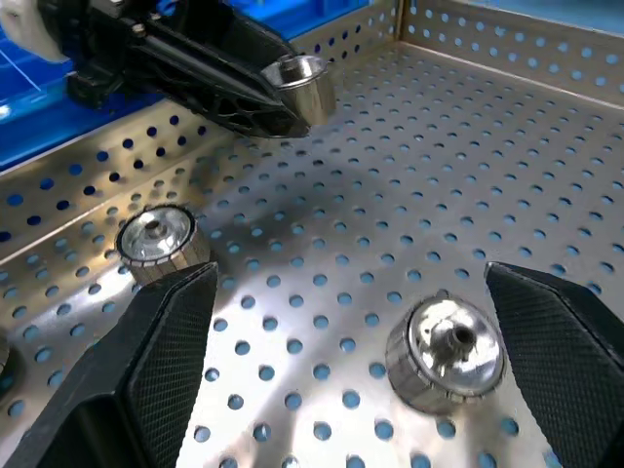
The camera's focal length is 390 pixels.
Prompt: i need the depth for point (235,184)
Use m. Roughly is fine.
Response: From the lens, point (235,184) is about 0.23 metres away.

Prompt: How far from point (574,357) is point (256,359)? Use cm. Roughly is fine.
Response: A string stretched from point (256,359) to point (574,357) would measure 12 centimetres.

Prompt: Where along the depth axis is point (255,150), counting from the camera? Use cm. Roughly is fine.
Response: From the viewpoint of this photo, point (255,150) is 25 centimetres away.

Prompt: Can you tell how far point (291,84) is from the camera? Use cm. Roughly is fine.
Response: From where the picture was taken, point (291,84) is about 15 centimetres away.

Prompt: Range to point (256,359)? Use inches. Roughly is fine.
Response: The depth of point (256,359) is 6 inches.

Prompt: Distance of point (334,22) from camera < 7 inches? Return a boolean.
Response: false

